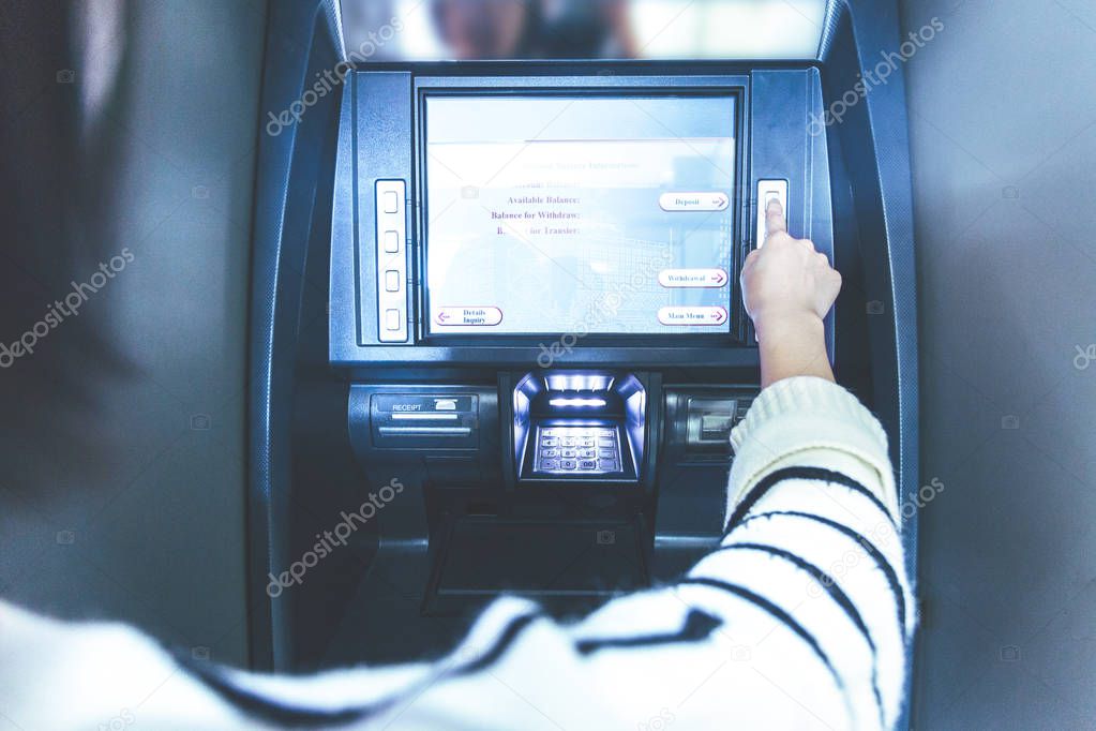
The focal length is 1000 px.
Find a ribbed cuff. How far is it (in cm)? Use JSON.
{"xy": [805, 431], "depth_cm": 70.9}
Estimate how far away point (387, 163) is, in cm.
102.4
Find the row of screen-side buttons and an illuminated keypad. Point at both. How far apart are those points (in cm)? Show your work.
Row of screen-side buttons: pixel (391, 260), depth ≈ 102.4 cm
Illuminated keypad: pixel (577, 450), depth ≈ 107.0 cm
Difference across the image ≈ 27.6 cm
Depth difference = 107.0 - 102.4 = 4.6 cm
Straight-line distance = sqrt(difference across the image^2 + depth difference^2) = sqrt(27.6^2 + 4.6^2) = 28.0 cm
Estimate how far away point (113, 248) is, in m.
0.768
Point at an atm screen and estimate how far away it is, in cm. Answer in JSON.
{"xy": [580, 213], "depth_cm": 101.0}
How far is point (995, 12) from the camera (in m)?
0.806
